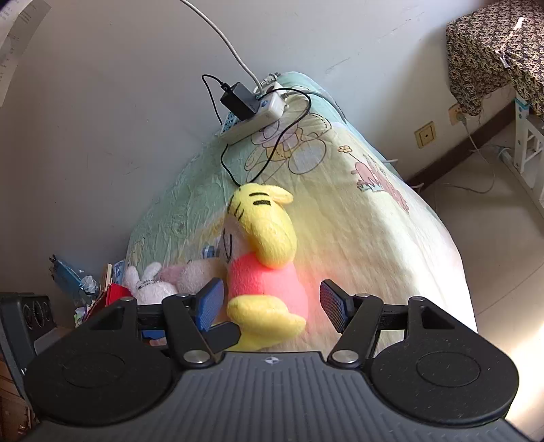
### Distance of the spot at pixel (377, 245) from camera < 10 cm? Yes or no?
No

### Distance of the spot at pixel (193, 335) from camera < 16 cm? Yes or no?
Yes

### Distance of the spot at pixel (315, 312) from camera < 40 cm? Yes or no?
Yes

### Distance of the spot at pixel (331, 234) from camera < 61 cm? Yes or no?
Yes

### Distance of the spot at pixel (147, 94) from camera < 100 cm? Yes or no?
Yes

